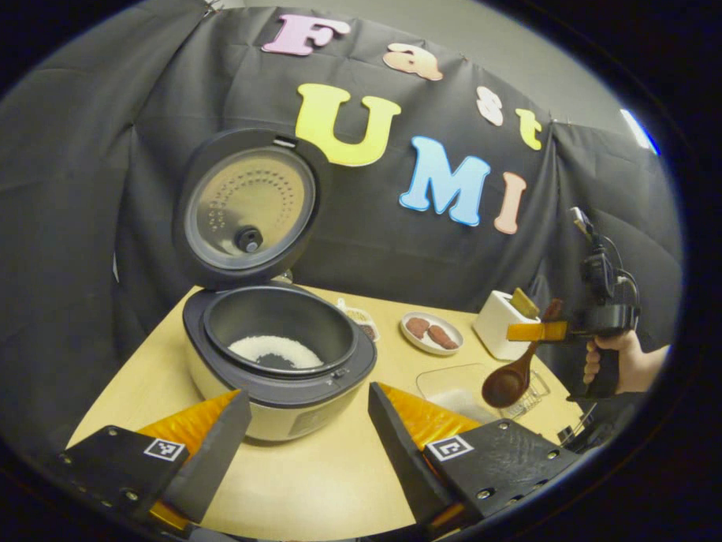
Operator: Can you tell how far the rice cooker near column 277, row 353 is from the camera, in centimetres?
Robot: About 39.3 centimetres
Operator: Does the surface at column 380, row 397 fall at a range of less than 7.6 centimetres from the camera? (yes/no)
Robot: No
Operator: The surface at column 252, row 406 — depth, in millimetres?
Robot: About 201 millimetres
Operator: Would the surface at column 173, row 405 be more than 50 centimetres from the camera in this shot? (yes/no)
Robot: No
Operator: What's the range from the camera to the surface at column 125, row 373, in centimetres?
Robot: About 24.0 centimetres
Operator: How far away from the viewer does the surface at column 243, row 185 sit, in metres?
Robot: About 0.295 metres
